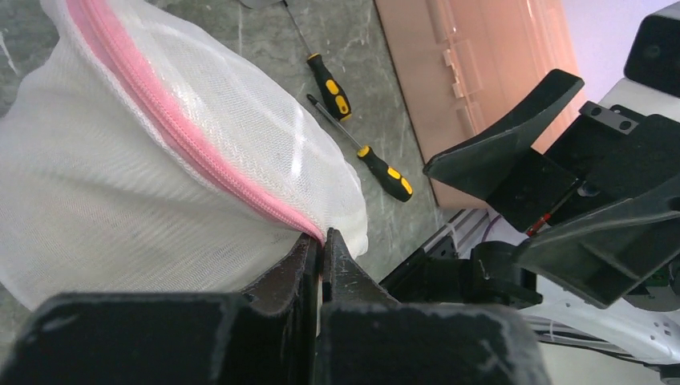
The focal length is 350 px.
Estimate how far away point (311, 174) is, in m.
0.134
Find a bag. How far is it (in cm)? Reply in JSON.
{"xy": [173, 170], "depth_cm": 10.4}
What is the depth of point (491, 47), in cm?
44.4
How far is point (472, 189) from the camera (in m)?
0.239
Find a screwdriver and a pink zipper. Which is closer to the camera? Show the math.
Screwdriver: pixel (395, 184), depth ~ 47.0 cm
Pink zipper: pixel (116, 52), depth ~ 9.4 cm
Depths: 9.4 < 47.0
Answer: pink zipper
